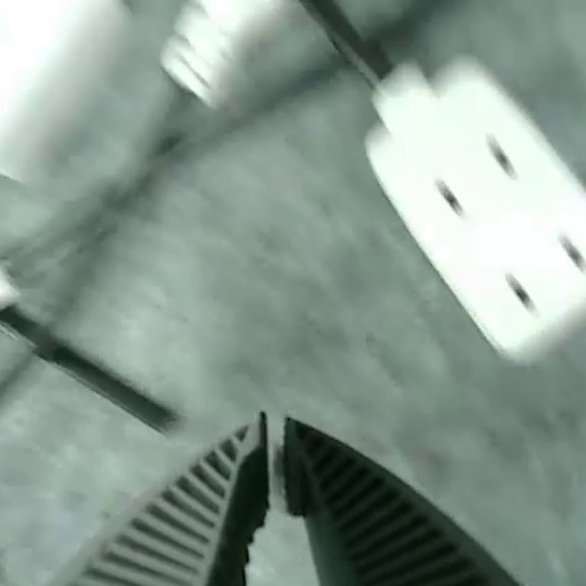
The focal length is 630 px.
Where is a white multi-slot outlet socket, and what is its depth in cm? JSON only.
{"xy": [497, 209], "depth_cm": 11.8}
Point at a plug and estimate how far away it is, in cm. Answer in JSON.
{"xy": [216, 46], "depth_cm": 13.5}
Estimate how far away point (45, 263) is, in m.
0.156
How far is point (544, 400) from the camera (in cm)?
13.9
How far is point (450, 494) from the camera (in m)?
0.143
